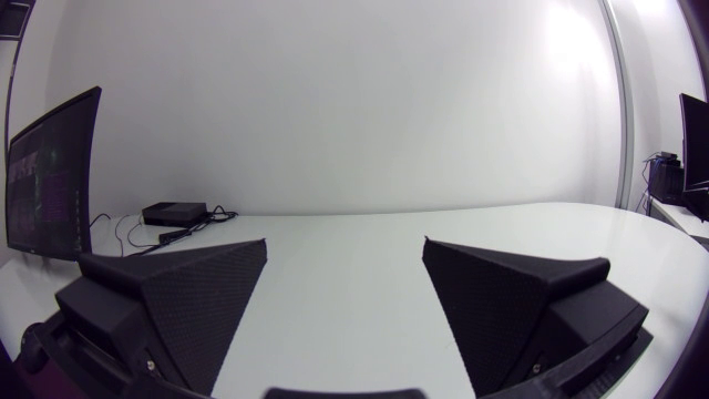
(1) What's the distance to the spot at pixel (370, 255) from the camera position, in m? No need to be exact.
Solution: The camera sees the spot at pixel (370, 255) at a depth of 0.52 m.
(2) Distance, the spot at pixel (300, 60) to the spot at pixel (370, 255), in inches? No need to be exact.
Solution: The estimated distance from the spot at pixel (370, 255) to the spot at pixel (300, 60) is 24 in.
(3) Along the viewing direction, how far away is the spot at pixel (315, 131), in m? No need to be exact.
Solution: The spot at pixel (315, 131) lies at roughly 0.76 m from the camera.
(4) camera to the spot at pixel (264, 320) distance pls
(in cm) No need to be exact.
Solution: The estimated depth of the spot at pixel (264, 320) from the camera is 31 cm.
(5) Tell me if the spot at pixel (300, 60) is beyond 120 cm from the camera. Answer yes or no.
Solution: No.
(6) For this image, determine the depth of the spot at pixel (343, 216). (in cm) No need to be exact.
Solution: In this image, the depth of the spot at pixel (343, 216) is roughly 78 cm.
